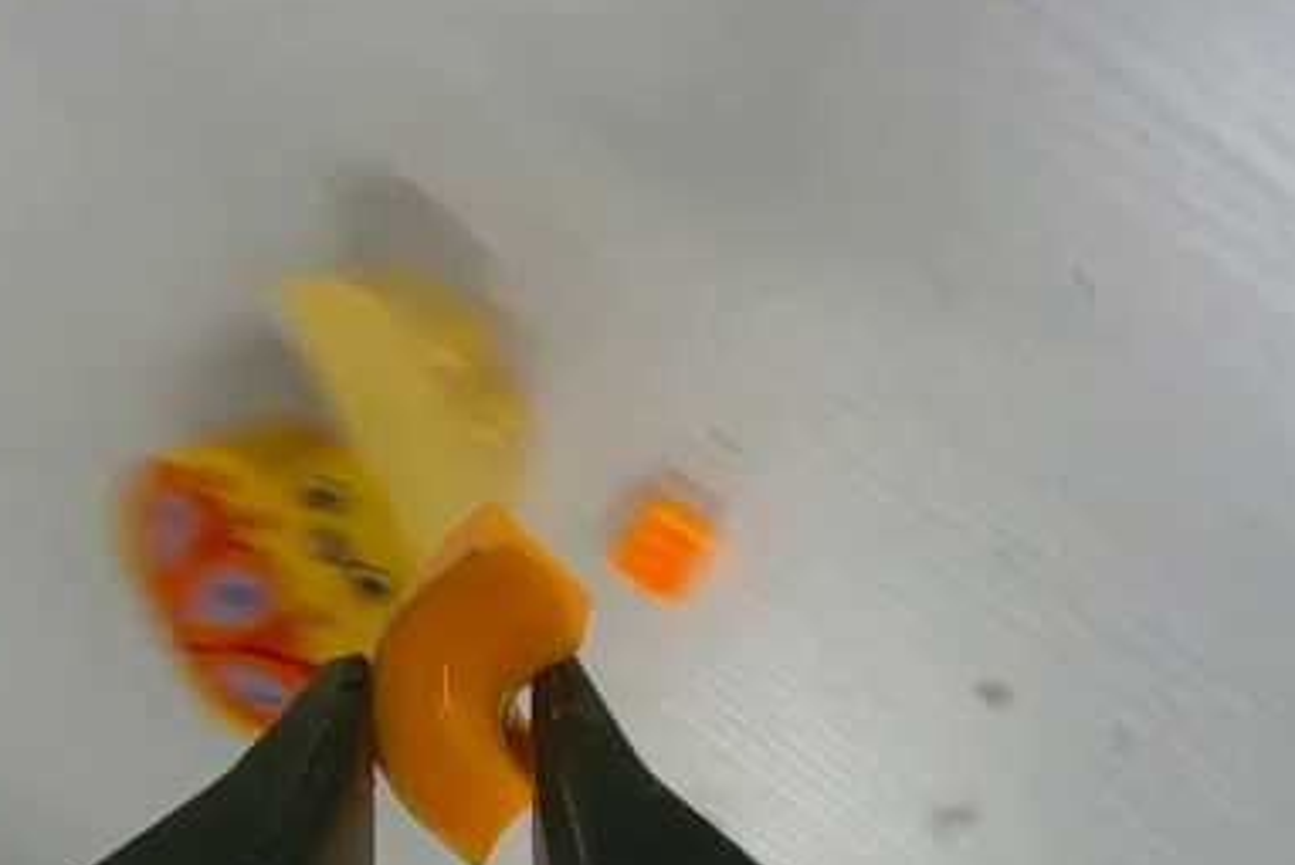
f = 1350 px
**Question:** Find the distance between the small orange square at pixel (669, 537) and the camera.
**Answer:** It's roughly 258 mm from the lens.

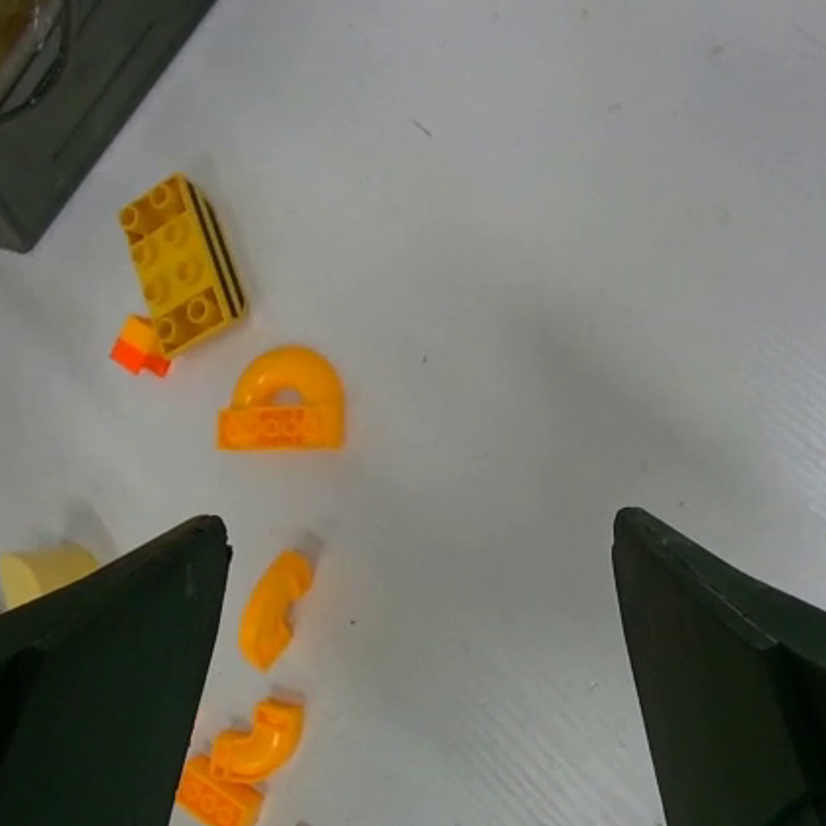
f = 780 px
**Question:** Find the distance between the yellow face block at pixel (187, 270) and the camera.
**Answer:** It's roughly 283 mm from the lens.

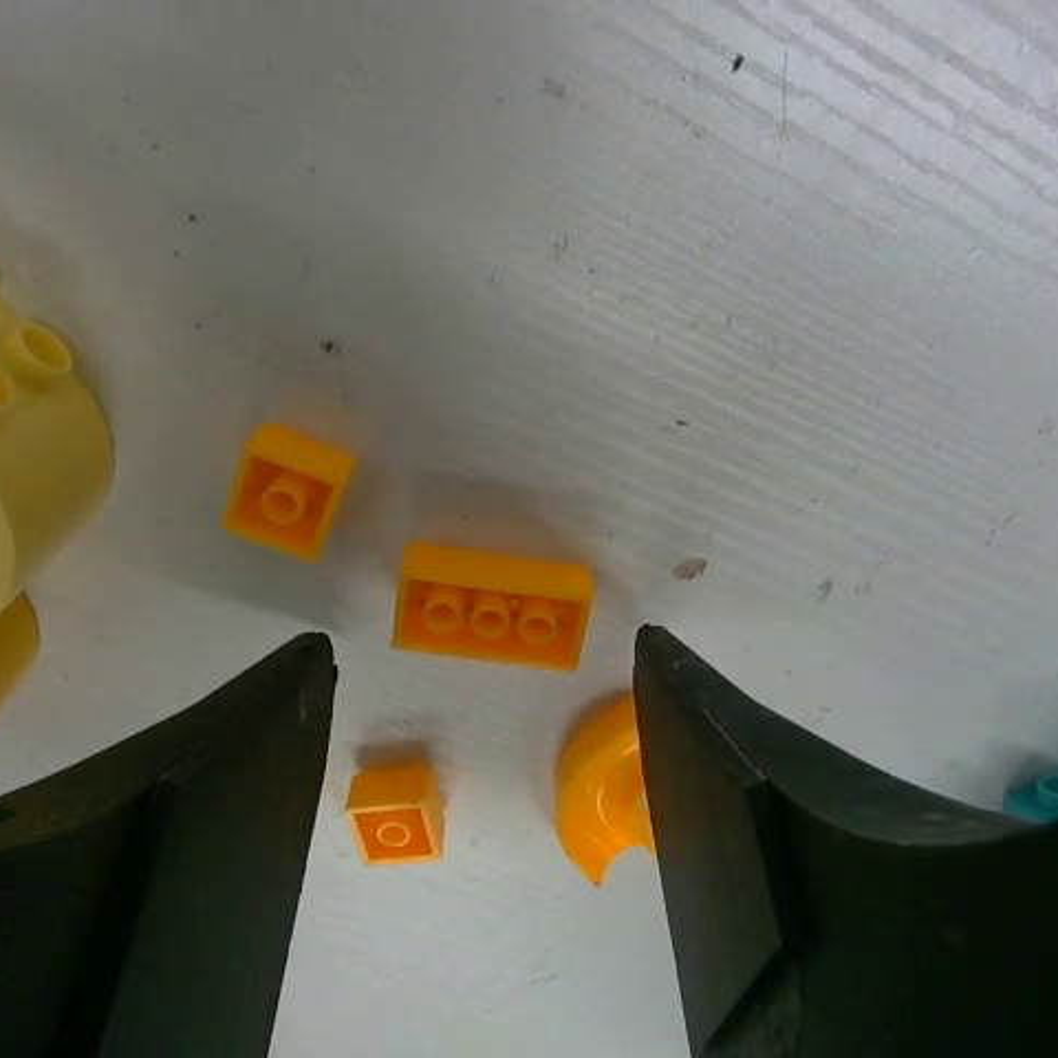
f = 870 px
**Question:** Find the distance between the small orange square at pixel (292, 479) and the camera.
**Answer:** It's roughly 134 mm from the lens.

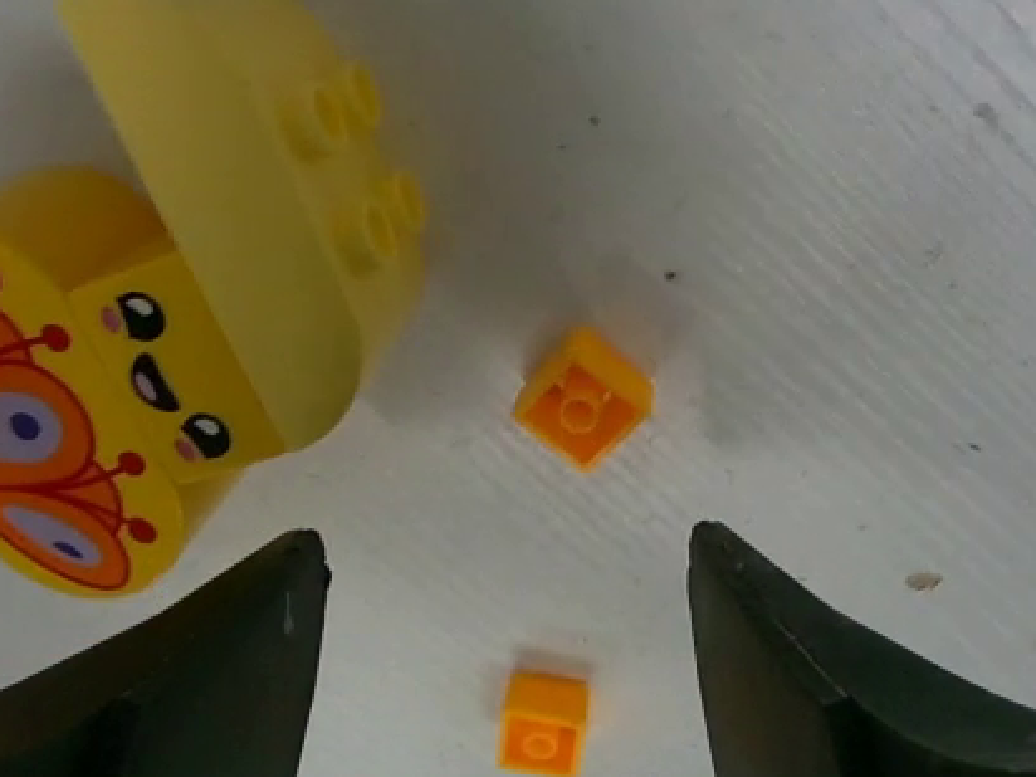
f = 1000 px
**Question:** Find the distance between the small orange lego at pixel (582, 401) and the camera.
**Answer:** It's roughly 153 mm from the lens.

